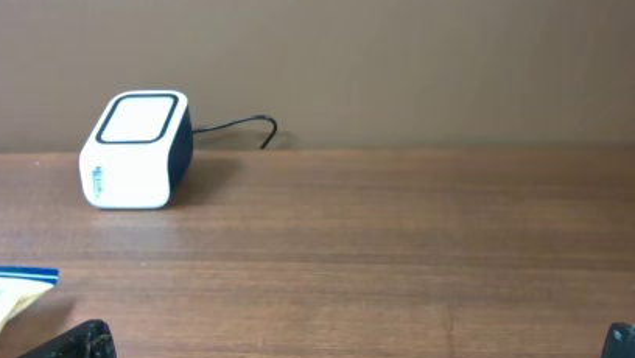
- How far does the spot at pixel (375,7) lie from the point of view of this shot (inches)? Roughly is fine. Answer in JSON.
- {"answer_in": 22}
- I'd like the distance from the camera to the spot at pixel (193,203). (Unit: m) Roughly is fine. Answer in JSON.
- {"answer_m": 0.53}
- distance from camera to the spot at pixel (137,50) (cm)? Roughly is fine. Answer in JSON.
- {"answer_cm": 61}
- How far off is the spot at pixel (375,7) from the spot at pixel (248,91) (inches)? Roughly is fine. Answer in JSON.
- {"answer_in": 7}
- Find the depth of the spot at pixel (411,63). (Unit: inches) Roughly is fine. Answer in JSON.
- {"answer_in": 23}
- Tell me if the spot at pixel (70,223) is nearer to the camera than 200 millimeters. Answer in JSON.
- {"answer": false}
